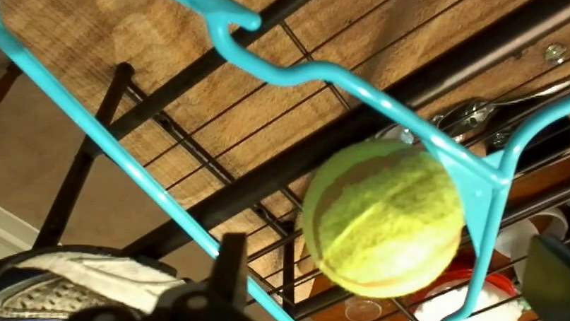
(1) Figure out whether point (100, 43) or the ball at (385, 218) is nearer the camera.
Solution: The ball at (385, 218).
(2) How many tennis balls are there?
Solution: One
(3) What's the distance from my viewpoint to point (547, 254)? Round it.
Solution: About 14 cm.
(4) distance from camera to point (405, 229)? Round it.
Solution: Its depth is about 19 cm.
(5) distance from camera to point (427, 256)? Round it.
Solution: Maybe 19 cm.
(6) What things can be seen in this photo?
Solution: A yellow-green tennis ball, a light blue hanger, a black wire rack, a wooden surface and part of a shoe are in view.
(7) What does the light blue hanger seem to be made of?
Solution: Plastic
